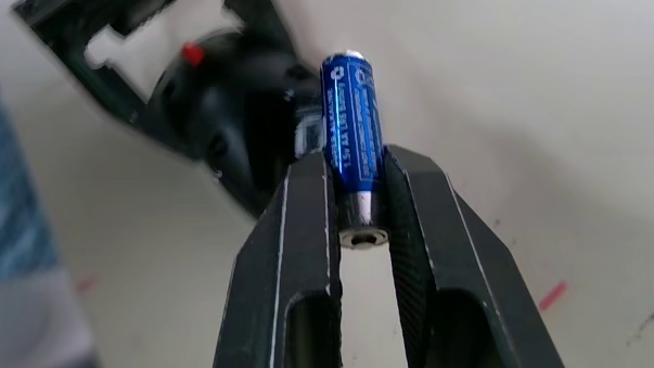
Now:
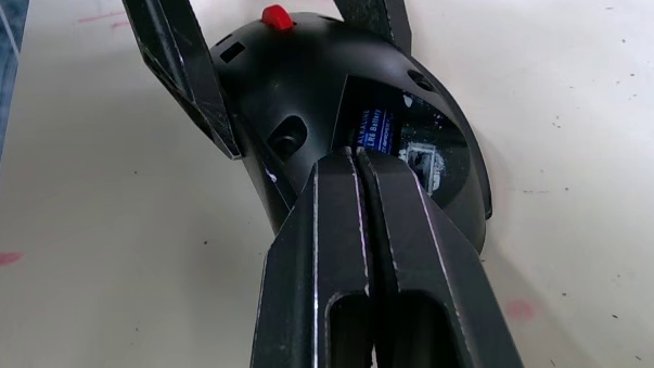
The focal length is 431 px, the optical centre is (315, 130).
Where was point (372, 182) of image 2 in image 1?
on the gripper
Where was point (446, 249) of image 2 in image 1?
on the gripper
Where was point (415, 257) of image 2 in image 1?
on the gripper
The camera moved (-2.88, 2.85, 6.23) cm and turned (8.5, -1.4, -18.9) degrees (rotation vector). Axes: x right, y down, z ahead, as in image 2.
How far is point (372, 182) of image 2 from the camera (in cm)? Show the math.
Same point in image 1: it moves with the camera, so can't triangulate
Depth by eye ≈ 7.2 cm
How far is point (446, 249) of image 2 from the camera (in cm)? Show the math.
Same point in image 1: it moves with the camera, so can't triangulate
Depth by eye ≈ 6.0 cm
